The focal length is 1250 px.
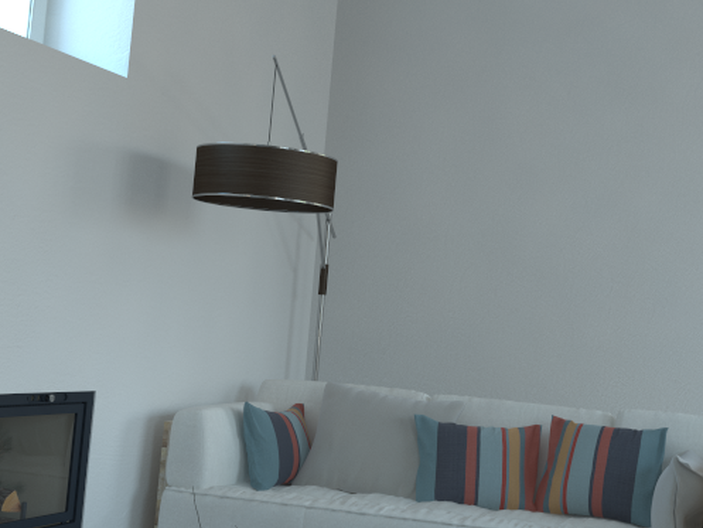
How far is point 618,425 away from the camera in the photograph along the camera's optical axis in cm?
444

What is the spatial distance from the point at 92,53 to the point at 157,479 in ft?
4.90

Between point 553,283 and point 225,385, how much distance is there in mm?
1579

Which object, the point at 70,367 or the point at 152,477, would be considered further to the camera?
the point at 152,477

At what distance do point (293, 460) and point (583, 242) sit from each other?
1763mm

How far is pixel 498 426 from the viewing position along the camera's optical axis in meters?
4.60

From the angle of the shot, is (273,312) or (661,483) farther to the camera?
(273,312)

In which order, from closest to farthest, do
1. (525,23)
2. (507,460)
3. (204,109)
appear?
(507,460) → (204,109) → (525,23)

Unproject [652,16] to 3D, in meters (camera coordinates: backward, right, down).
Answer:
(-5.52, 1.35, -1.12)

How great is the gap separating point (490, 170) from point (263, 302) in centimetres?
127

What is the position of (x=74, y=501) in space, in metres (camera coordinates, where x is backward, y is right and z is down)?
(-4.11, -0.87, 0.75)

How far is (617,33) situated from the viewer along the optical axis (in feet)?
18.3

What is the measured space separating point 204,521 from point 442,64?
2.59m

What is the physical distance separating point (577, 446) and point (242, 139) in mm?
1775

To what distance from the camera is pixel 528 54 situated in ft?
18.8

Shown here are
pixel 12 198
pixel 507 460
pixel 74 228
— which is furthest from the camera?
pixel 507 460

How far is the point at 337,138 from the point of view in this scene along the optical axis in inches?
239

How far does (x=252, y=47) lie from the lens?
5003 millimetres

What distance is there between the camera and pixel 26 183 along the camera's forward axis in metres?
3.77

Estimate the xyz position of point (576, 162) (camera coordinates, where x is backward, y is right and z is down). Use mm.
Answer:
(-5605, 1016, -462)

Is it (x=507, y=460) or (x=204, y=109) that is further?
(x=204, y=109)

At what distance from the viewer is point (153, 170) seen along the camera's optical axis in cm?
439

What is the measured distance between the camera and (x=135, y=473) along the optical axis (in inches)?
173
